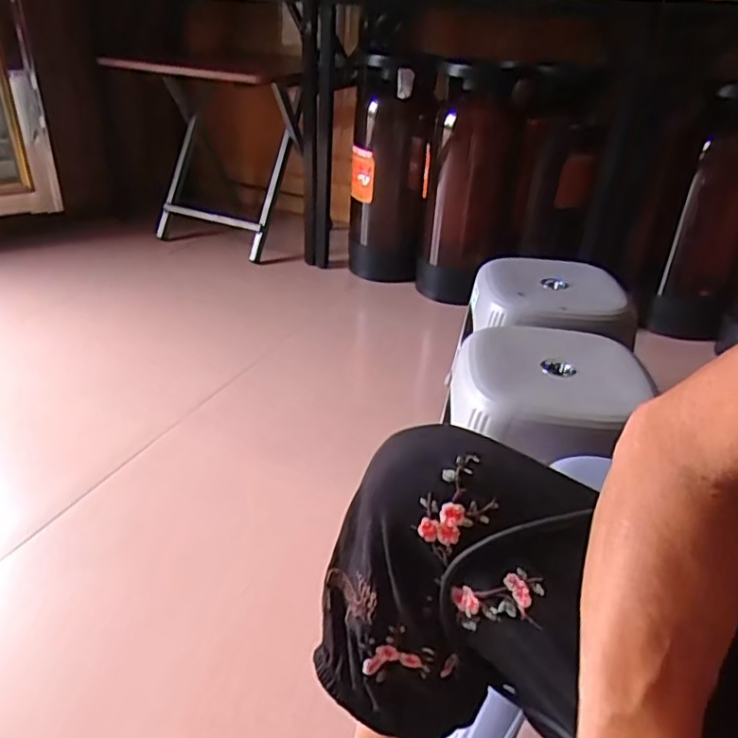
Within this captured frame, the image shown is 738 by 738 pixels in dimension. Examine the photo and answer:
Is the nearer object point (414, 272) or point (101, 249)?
point (414, 272)

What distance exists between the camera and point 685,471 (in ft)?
0.927

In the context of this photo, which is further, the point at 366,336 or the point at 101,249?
the point at 101,249

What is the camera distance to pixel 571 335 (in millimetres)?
952

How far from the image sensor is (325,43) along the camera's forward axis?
5.846 feet

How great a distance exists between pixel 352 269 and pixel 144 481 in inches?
45.61

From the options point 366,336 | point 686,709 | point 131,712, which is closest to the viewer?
point 686,709

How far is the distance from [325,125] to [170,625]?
150.6 centimetres

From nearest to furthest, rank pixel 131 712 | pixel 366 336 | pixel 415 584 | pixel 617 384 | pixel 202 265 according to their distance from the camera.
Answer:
pixel 415 584
pixel 131 712
pixel 617 384
pixel 366 336
pixel 202 265

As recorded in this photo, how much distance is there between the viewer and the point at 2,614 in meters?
0.801

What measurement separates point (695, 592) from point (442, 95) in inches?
64.27

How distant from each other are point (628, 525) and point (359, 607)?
0.192 meters

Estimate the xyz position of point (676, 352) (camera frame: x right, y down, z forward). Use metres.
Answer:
(0.848, -0.046, 1.723)

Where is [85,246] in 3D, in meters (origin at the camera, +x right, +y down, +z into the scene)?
(-0.951, -0.411, 2.099)

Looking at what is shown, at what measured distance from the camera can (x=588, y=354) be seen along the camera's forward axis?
891 mm

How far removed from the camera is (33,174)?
2.038 metres

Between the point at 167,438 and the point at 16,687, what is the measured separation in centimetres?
41.1

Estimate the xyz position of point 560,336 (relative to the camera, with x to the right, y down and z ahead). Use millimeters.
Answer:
(294, -50, 959)

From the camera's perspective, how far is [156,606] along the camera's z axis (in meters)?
0.841

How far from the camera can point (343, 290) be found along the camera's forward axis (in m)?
1.905

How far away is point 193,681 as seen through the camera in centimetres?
76.7

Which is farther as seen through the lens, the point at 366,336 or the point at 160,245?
the point at 160,245

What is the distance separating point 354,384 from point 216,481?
68.2 cm
